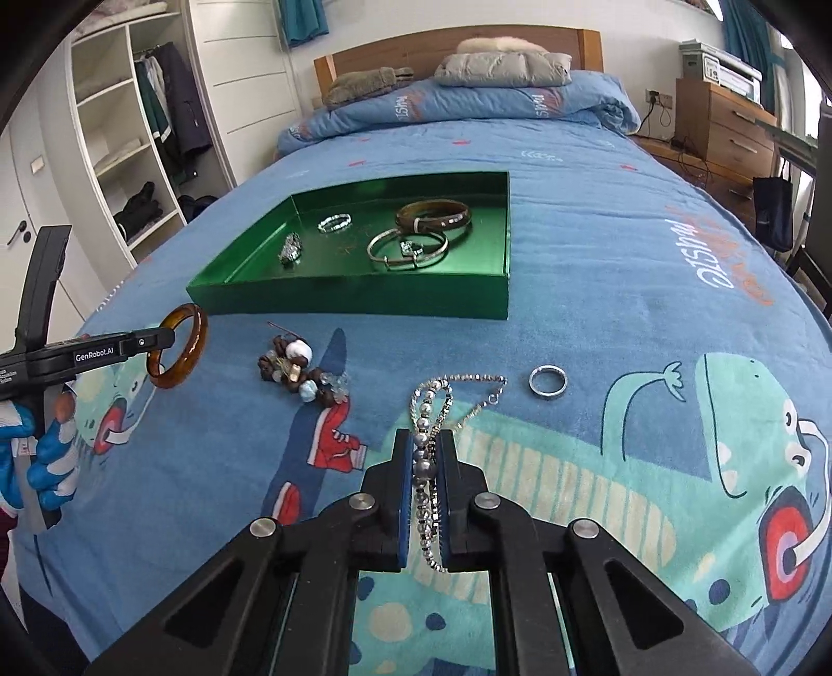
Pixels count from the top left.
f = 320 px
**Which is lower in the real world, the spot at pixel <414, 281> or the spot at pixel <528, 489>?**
The spot at pixel <528, 489> is lower.

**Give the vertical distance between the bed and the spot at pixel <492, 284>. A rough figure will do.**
Its height is 1 inch.

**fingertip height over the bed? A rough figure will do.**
I'd estimate 1 inch.

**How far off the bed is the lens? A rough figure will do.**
It's 6 inches up.

